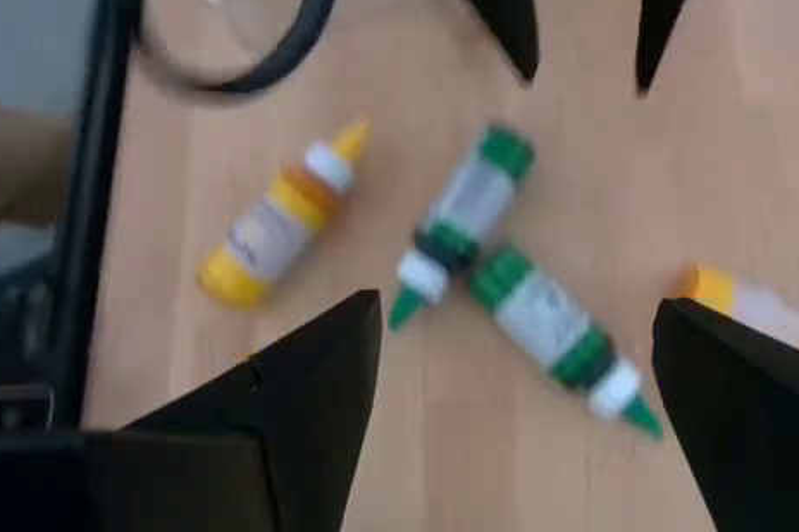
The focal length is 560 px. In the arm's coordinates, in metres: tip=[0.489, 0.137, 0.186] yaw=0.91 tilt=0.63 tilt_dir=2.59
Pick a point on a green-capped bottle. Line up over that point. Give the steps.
Green-capped bottle: pixel (545, 319)
Going straight down, the gripper lands at: (517, 352)
Error right in the picture ~ 0.013 m
Error up in the picture ~ 0.014 m
Picture right, in the arm's axes = (cos(yaw), sin(yaw)) = (cos(0.91), sin(0.91)) = (0.614, 0.790)
Picture up, in the arm's axes = (-sin(yaw), cos(yaw)) = (-0.790, 0.614)
Move = error right * picture right + error up * picture up = 0.013 * (0.614, 0.790) + 0.014 * (-0.790, 0.614) = (-0.003, 0.019) m
Target = tip + move = (0.489, 0.137) + (-0.003, 0.019) = (0.486, 0.156) m
Length of the move = sqrt((-0.003)**2 + 0.019**2) = 0.019 m
Lined up to begin with (within 0.02 m)? 0.019 < 0.02, so yes
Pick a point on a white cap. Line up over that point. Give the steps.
White cap: pixel (422, 274)
Going straight down, the gripper lands at: (517, 352)
Error right in the picture ~ -0.047 m
Error up in the picture ~ 0.037 m
Picture right, in the arm's axes = (cos(yaw), sin(yaw)) = (cos(0.91), sin(0.91)) = (0.614, 0.790)
Picture up, in the arm's axes = (-sin(yaw), cos(yaw)) = (-0.790, 0.614)
Move = error right * picture right + error up * picture up = -0.047 * (0.614, 0.790) + 0.037 * (-0.790, 0.614) = (-0.058, -0.014) m
Target = tip + move = (0.489, 0.137) + (-0.058, -0.014) = (0.431, 0.123) m
Length of the move = sqrt((-0.058)**2 + (-0.014)**2) = 0.060 m
Lined up to begin with (within 0.02 m)? 0.060 >= 0.02, so no
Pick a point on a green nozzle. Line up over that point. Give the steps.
Green nozzle: pixel (639, 417)
Going straight down, the gripper lands at: (517, 352)
Error right in the picture ~ 0.056 m
Error up in the picture ~ -0.031 m
Picture right, in the arm's axes = (cos(yaw), sin(yaw)) = (cos(0.91), sin(0.91)) = (0.614, 0.790)
Picture up, in the arm's axes = (-sin(yaw), cos(yaw)) = (-0.790, 0.614)
Move = error right * picture right + error up * picture up = 0.056 * (0.614, 0.790) + (-0.031) * (-0.790, 0.614) = (0.059, 0.025) m
Target = tip + move = (0.489, 0.137) + (0.059, 0.025) = (0.548, 0.162) m
Length of the move = sqrt(0.059**2 + 0.025**2) = 0.064 m
Lined up to begin with (within 0.02 m)? 0.064 >= 0.02, so no
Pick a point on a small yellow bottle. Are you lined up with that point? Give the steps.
Small yellow bottle: pixel (272, 231)
Going straight down, the gripper lands at: (517, 352)
Error right in the picture ~ -0.124 m
Error up in the picture ~ 0.059 m
Picture right, in the arm's axes = (cos(yaw), sin(yaw)) = (cos(0.91), sin(0.91)) = (0.614, 0.790)
Picture up, in the arm's axes = (-sin(yaw), cos(yaw)) = (-0.790, 0.614)
Move = error right * picture right + error up * picture up = -0.124 * (0.614, 0.790) + 0.059 * (-0.790, 0.614) = (-0.123, -0.062) m
Target = tip + move = (0.489, 0.137) + (-0.123, -0.062) = (0.366, 0.075) m
Length of the move = sqrt((-0.123)**2 + (-0.062)**2) = 0.138 m
Lined up (within 0.02 m)? 0.138 >= 0.02, so no
